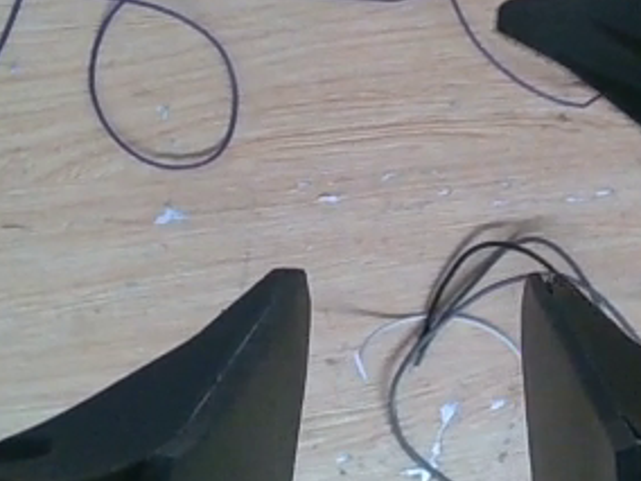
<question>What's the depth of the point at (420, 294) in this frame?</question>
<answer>The point at (420, 294) sits about 396 millimeters away.</answer>
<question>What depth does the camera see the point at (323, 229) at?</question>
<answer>Close to 385 millimeters.</answer>
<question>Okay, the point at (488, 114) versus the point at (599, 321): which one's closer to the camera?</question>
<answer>Should be the point at (599, 321).</answer>
